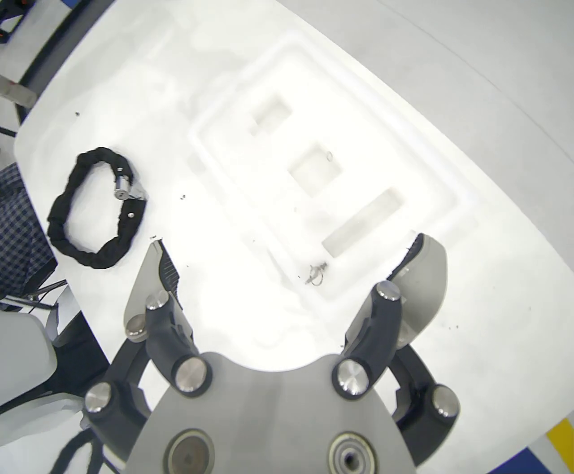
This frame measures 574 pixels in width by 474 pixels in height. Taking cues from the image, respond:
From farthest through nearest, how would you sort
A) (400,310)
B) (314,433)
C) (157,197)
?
(157,197) > (400,310) > (314,433)

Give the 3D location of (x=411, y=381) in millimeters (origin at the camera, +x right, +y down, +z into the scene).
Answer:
(48, 56, 73)

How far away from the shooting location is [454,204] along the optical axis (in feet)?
0.707

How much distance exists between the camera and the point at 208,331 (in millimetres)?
307

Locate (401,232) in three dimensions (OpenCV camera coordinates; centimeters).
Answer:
(12.9, 0.5, 22.5)

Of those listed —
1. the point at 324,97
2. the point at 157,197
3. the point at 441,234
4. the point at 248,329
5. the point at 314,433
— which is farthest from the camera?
the point at 157,197

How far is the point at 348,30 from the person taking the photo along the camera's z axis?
0.272 meters

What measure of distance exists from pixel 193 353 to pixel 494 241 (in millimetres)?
311

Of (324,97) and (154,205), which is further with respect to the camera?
(154,205)

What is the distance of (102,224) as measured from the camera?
36.3cm

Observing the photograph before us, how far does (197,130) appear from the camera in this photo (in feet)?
0.924

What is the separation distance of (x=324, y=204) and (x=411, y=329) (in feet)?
0.595

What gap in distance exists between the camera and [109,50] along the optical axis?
0.377m

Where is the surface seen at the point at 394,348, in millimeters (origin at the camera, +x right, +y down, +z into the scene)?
(38, 40, 69)

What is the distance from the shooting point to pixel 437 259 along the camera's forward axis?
0.085m

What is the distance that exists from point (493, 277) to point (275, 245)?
0.823ft

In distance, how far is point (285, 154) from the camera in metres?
0.262

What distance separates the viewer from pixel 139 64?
35.7cm

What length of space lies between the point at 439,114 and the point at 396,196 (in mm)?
113

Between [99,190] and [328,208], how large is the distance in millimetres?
400

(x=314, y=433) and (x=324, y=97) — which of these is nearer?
(x=314, y=433)

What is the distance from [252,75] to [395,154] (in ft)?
0.672

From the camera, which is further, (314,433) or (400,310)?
(400,310)
